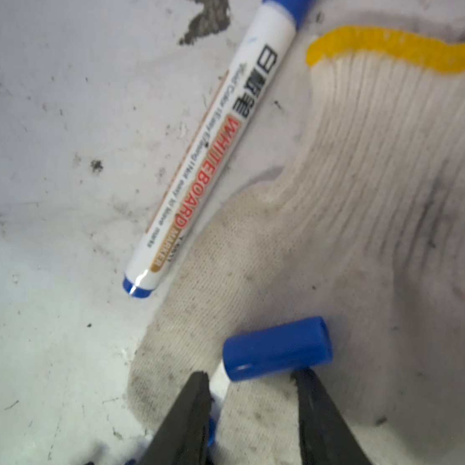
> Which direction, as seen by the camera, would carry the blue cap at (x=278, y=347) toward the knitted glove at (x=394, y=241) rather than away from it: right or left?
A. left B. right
B
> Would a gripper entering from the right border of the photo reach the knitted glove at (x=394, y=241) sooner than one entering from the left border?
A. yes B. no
A
